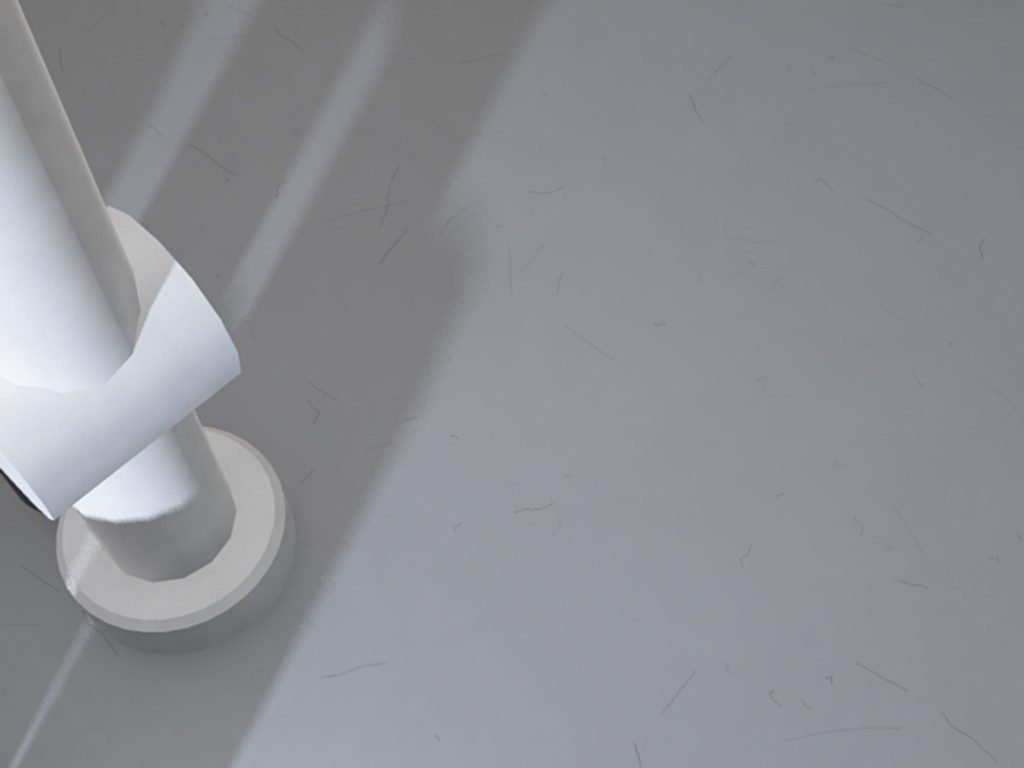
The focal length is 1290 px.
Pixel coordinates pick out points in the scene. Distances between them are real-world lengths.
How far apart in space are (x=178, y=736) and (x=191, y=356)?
0.195m

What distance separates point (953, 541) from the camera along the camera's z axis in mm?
593

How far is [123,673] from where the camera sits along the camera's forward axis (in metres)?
0.570

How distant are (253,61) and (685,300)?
0.307m

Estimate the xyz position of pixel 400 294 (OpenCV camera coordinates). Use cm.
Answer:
(-5.9, -4.7, 67.8)

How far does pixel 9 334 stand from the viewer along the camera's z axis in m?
0.394

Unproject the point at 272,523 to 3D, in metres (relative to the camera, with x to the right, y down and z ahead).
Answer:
(-0.106, 0.062, 0.569)

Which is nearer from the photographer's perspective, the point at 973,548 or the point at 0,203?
the point at 0,203

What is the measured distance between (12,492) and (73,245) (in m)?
0.282

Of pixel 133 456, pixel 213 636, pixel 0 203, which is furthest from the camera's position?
pixel 213 636

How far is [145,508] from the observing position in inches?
19.74

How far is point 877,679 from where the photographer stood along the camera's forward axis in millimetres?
559

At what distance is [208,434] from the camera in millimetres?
595

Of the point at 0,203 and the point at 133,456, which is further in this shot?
the point at 133,456

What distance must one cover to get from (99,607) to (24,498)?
0.290 ft

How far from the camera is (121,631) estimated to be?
55.4 cm

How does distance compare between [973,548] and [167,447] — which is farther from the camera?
[973,548]

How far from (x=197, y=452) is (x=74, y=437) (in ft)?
0.282

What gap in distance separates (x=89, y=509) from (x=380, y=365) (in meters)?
0.190

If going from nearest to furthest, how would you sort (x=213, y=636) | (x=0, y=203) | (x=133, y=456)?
(x=0, y=203) → (x=133, y=456) → (x=213, y=636)

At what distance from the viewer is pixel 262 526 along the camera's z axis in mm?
568

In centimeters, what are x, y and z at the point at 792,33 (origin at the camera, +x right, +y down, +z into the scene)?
(16.9, -21.1, 77.4)

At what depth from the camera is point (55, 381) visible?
41.8 centimetres
